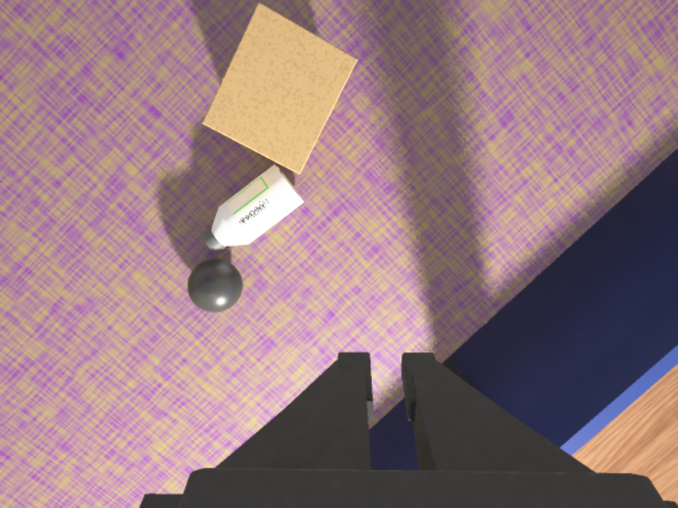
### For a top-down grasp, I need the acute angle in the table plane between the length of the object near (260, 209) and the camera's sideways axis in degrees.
37

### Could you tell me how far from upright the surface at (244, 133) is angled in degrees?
90

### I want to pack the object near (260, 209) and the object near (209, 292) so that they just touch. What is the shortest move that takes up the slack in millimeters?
7

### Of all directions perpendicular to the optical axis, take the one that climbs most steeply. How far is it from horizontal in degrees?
12

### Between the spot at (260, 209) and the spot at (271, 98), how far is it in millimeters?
214

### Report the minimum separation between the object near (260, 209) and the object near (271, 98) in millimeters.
9

